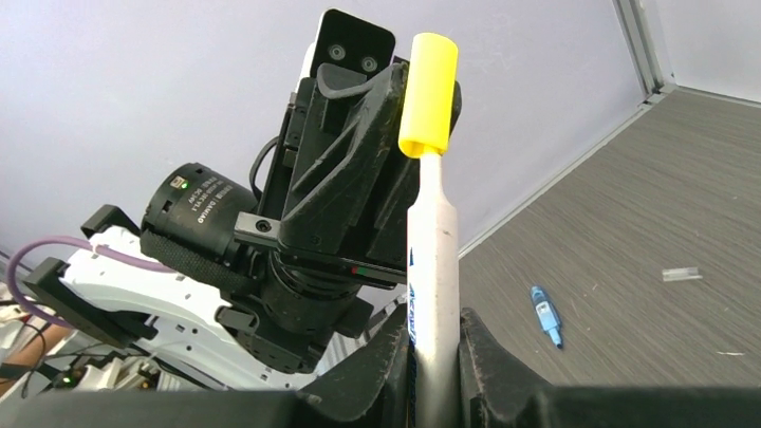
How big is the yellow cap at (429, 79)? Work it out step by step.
Physical span ≈ 3.2 cm
Edge pixels: (421, 155), (435, 34)
Span in pixels = √((435 - 421)² + (155 - 34)²) = 122 px
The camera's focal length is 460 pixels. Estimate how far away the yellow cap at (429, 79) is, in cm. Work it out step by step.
Depth = focal length · physical span / span in pixels = 460 · 3.2 / 122 = 12.1 cm
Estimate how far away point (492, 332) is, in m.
0.67
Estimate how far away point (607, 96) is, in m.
0.88
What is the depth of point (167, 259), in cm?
25.4
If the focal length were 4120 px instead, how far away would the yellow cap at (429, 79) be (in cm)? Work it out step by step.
Depth = focal length · physical span / span in pixels = 4120 · 3.2 / 122 = 108.1 cm
